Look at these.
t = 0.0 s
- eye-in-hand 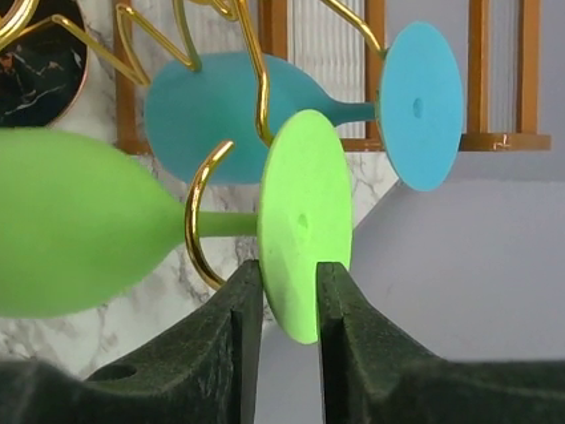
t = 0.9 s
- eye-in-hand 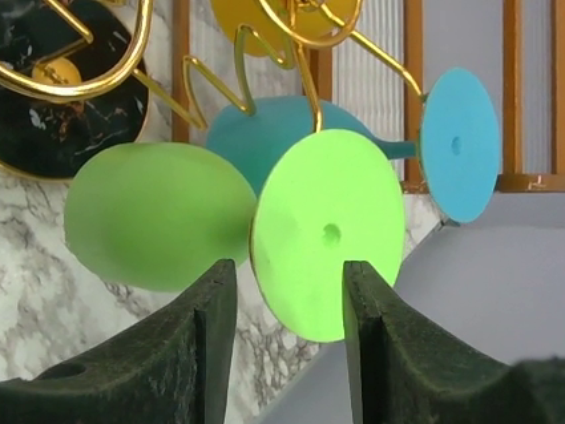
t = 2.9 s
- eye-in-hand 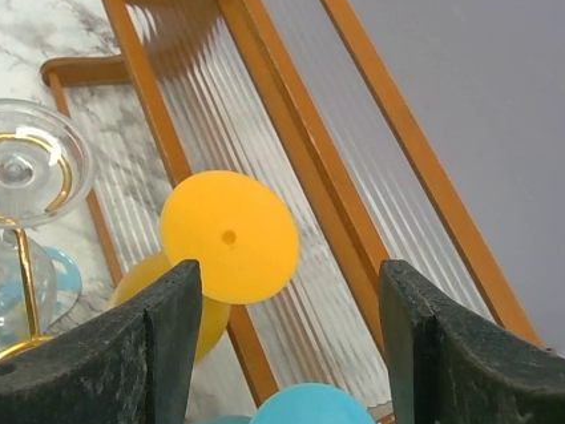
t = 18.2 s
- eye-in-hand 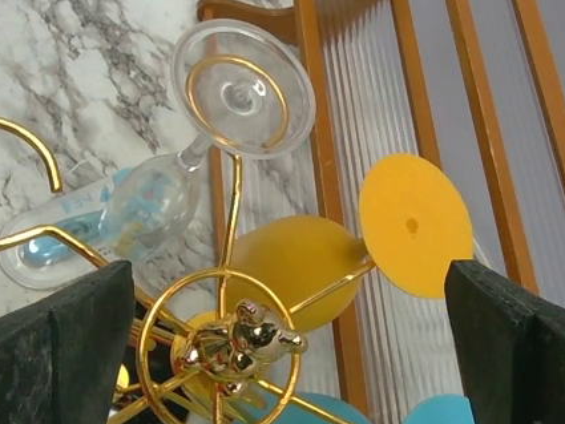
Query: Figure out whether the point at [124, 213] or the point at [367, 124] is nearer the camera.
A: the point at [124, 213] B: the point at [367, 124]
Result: A
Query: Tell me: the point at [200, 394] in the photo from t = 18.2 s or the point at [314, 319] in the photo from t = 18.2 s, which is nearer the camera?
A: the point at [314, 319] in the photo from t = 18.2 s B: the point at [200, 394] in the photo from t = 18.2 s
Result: B
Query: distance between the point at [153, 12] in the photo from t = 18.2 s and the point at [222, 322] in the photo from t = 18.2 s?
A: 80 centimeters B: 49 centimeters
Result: B
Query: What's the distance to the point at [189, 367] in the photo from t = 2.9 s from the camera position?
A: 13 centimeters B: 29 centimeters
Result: A
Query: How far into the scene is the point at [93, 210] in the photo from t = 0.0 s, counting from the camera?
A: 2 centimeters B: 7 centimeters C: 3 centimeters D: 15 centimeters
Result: D
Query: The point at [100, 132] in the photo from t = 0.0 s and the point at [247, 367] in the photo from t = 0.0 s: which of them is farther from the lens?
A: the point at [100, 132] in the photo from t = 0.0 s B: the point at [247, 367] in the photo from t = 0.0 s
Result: A
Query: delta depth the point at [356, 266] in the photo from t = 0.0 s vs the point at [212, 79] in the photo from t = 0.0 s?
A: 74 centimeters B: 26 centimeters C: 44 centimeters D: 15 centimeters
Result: C
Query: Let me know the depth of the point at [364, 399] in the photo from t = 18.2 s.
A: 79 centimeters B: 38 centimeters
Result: B
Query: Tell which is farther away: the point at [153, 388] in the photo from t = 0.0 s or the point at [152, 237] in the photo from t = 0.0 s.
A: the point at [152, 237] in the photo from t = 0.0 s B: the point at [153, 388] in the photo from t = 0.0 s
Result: A
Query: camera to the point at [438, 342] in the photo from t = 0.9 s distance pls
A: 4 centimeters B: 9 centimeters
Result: B
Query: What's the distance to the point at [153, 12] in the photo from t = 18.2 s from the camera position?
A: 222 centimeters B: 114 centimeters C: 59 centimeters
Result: C
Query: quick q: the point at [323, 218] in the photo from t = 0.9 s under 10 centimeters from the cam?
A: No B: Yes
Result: A
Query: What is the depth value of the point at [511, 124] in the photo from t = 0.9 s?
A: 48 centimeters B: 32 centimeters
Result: B
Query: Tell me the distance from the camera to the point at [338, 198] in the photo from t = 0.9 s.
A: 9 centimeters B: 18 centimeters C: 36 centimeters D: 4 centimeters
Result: B
